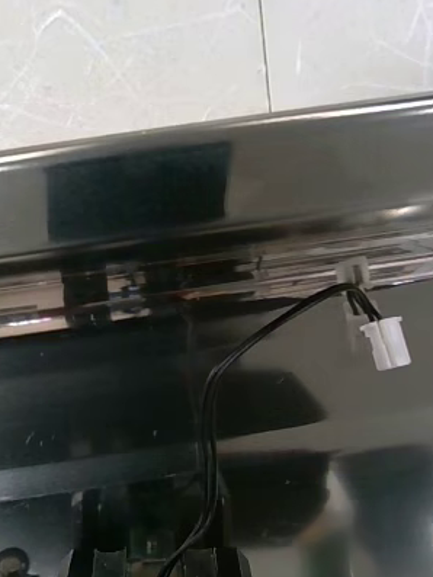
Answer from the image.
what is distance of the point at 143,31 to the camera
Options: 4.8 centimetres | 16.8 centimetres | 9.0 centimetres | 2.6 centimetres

9.0 centimetres

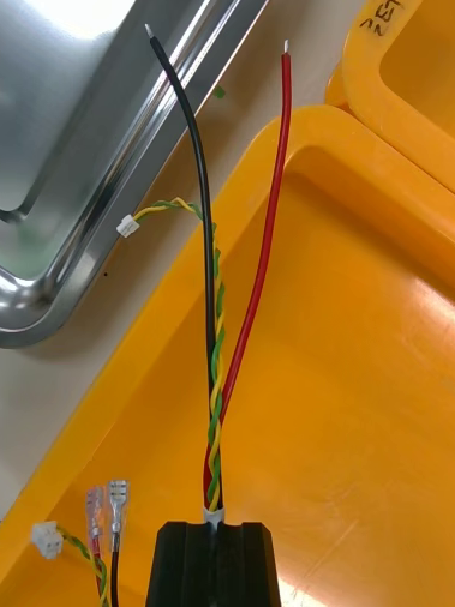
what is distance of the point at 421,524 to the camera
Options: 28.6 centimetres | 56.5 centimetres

28.6 centimetres

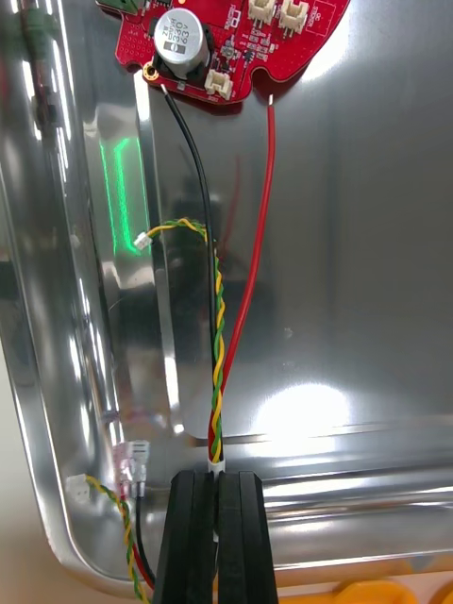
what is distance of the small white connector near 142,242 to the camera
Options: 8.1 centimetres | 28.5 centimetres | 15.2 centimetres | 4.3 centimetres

15.2 centimetres

